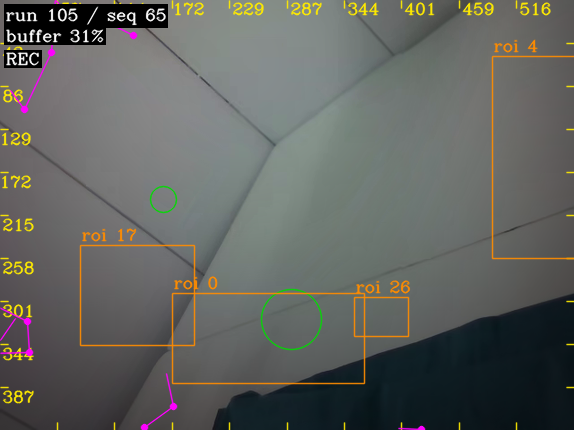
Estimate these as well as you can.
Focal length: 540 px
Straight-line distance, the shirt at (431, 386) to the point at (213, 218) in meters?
About 0.847 m
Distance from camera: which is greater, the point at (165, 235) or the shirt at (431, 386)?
The point at (165, 235)
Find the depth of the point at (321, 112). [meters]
About 1.221 m
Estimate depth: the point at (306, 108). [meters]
About 1.231 m
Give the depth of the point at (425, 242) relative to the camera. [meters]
About 0.569 m
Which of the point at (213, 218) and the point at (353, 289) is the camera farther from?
The point at (213, 218)
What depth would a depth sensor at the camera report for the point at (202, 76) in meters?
About 1.257 m
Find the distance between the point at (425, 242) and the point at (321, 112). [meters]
About 0.706 m
